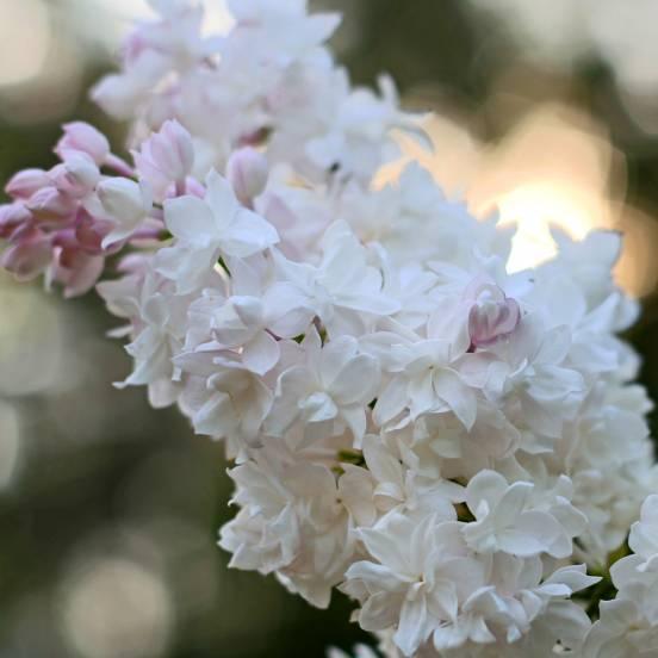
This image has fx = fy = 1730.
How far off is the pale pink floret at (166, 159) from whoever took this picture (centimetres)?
Looks like 31.6 centimetres.
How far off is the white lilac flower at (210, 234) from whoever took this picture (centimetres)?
Looks like 29.8 centimetres.
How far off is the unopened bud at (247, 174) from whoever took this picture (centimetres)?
Looks like 32.7 centimetres.
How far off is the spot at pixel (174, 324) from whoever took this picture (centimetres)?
Looks like 30.2 centimetres.
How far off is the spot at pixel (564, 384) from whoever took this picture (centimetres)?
Looks like 29.5 centimetres.
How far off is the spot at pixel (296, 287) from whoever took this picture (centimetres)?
Looks like 29.3 centimetres.
